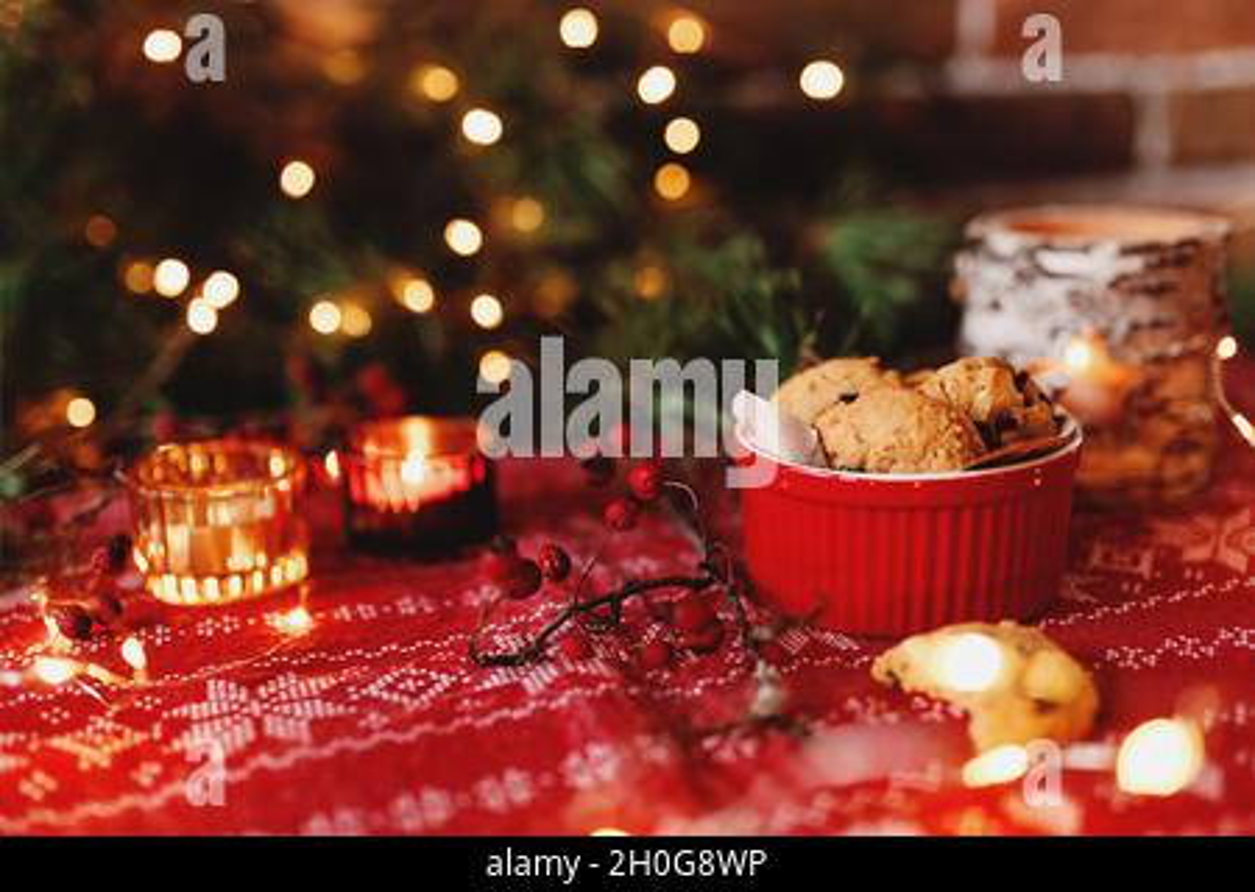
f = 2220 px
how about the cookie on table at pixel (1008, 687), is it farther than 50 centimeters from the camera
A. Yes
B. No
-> A. Yes
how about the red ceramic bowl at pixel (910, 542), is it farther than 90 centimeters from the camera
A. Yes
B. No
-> B. No
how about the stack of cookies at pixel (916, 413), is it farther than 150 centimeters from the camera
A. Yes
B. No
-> B. No
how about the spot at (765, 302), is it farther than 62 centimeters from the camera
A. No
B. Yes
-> B. Yes
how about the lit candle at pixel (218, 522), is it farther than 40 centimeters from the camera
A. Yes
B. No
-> A. Yes
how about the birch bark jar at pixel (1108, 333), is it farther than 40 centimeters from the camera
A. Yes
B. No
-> A. Yes
